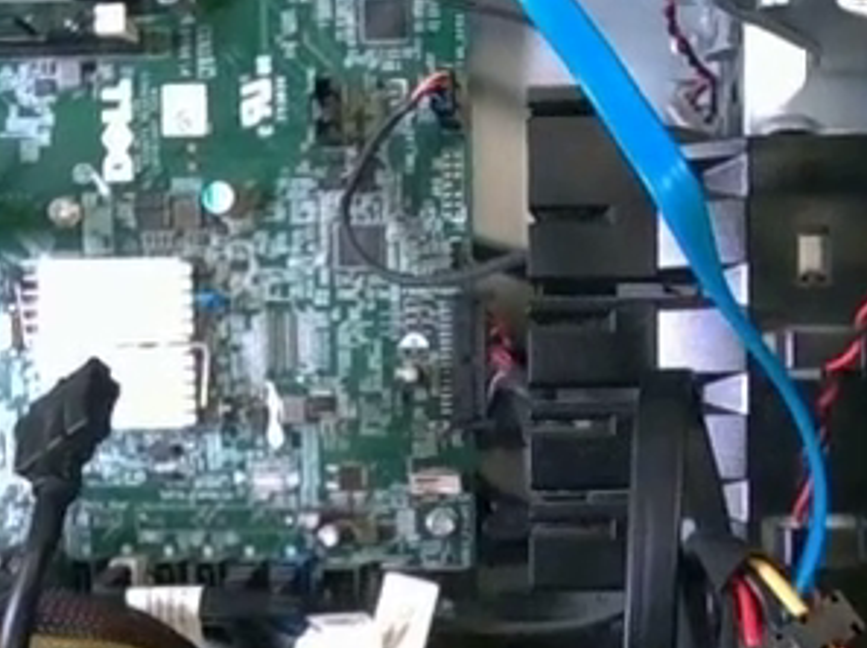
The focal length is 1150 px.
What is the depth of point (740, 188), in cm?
21.7
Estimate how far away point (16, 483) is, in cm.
30.8
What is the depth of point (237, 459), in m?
0.306
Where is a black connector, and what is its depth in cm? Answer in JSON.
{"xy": [65, 427], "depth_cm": 23.3}
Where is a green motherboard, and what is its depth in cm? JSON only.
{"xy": [138, 185], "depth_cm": 30.1}
